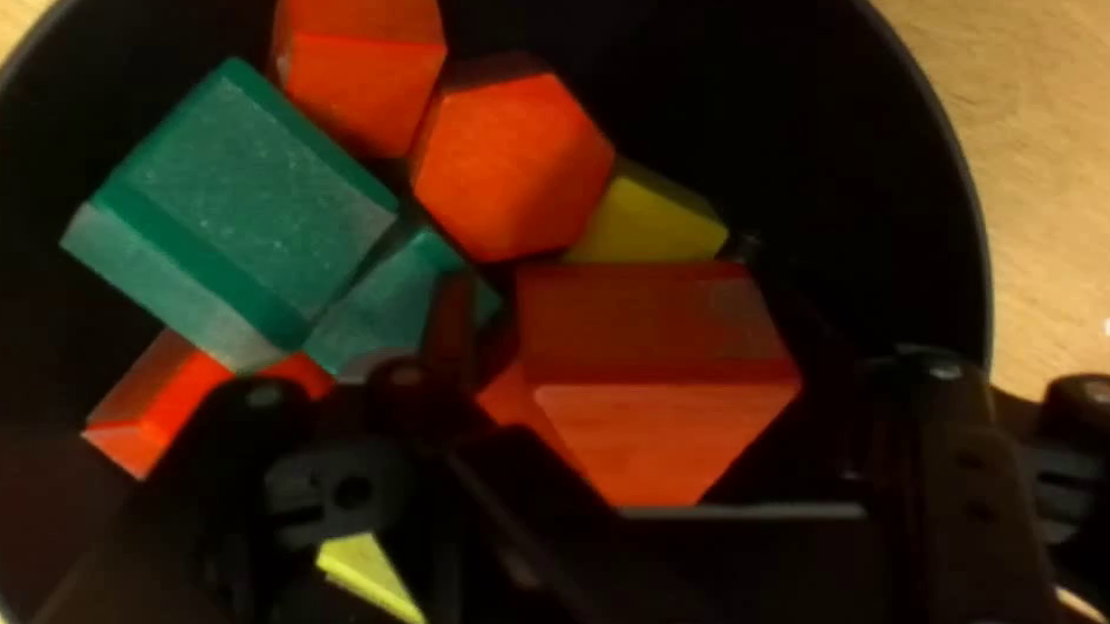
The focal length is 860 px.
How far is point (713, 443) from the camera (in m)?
0.148
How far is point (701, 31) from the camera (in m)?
0.150
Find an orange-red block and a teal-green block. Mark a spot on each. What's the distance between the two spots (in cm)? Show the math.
Orange-red block: pixel (356, 29), depth ~ 15.0 cm
Teal-green block: pixel (231, 223), depth ~ 14.6 cm
Offset in the image plane ~ 4.0 cm
Depth offset = 15.0 - 14.6 = 0.4 cm
Straight-line distance = sqrt(offset in the image plane**2 + depth offset**2) = sqrt(4.0**2 + 0.4**2) = 4.0 cm
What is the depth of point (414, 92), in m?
0.157
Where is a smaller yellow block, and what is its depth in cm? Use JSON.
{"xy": [653, 223], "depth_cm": 16.3}
